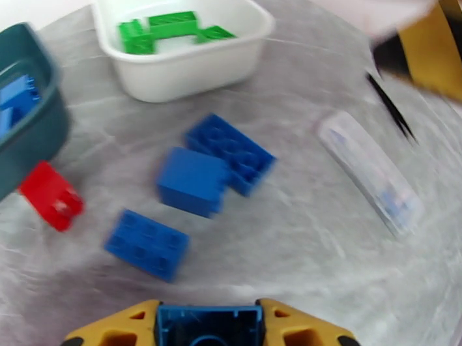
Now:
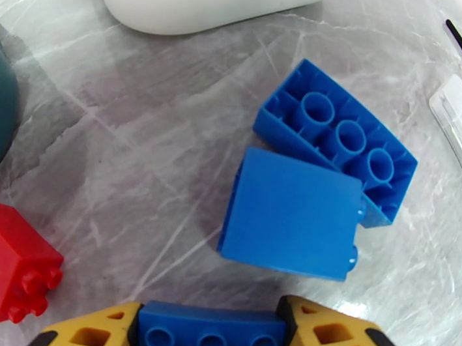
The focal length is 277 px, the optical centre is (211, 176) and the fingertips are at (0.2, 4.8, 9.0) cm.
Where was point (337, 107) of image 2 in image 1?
[229, 135]
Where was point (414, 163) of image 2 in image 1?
[271, 159]
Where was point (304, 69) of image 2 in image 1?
[211, 117]
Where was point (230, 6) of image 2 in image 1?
[184, 87]
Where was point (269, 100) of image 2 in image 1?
[190, 132]
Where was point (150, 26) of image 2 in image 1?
[143, 97]
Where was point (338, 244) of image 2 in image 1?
[208, 184]
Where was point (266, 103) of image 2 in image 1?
[188, 132]
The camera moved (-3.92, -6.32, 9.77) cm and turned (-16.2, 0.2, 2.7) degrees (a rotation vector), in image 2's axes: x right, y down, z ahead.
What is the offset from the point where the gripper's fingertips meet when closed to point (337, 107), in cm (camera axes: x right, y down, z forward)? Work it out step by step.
Same point in image 1: (229, 135)
Lens distortion: too large to triangulate
Depth ≈ 9.8 cm
Right of the camera ≈ 5.0 cm
Down from the camera ≈ -2.7 cm
Offset = (right, down, depth) − fingertips = (5.0, -2.7, 9.8) − (0.2, 4.8, 9.0) = (4.8, -7.5, 0.8) cm
Between the fingers? no
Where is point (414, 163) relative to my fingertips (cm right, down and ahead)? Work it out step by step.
Same point in image 1: (271, 159)
Lens distortion: too large to triangulate
Depth ≈ 8.7 cm
Right of the camera ≈ 8.2 cm
Down from the camera ≈ -0.5 cm
Offset = (right, down, depth) − fingertips = (8.2, -0.5, 8.7) − (0.2, 4.8, 9.0) = (8.0, -5.3, -0.3) cm
Between the fingers? no
